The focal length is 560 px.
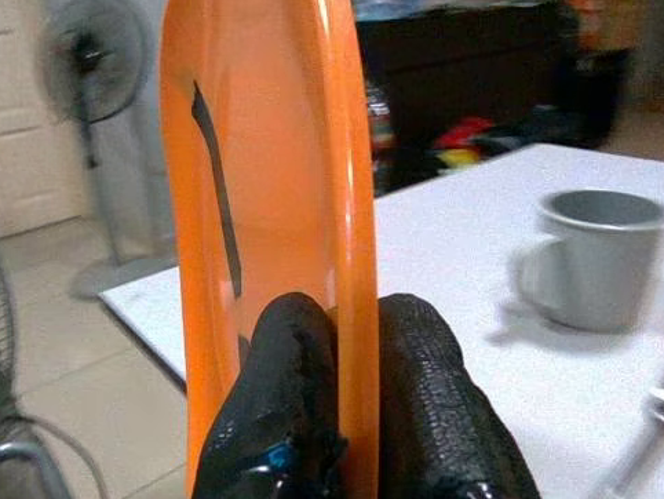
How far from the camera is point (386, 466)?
0.206 ft

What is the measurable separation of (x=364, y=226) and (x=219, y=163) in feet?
0.370

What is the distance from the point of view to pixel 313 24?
0.073 metres

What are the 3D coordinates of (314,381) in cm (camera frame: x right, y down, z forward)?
(-0.2, 1.6, 6.7)

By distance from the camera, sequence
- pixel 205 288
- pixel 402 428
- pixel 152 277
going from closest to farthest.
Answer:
pixel 402 428
pixel 205 288
pixel 152 277

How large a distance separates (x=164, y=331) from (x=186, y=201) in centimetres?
24.0

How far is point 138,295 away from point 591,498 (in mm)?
377

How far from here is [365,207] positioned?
0.220 ft

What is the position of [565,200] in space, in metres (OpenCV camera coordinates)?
(0.171, -0.036, 0.420)

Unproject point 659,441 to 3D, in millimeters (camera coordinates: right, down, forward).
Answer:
(175, 103, 302)

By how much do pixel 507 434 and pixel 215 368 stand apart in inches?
6.44

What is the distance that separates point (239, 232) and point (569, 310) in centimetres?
29.8

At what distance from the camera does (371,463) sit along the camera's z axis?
64 millimetres

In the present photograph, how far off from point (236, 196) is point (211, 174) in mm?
27

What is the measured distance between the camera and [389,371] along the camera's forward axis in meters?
0.070

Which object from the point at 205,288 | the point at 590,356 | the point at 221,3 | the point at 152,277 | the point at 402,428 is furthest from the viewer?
the point at 152,277

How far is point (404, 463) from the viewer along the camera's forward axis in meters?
0.060

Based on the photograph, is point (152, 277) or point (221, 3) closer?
point (221, 3)

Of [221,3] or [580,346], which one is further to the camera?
[580,346]

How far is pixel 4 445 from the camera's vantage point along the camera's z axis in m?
0.630

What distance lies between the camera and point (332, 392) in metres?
0.068

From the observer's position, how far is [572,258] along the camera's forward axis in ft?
1.223
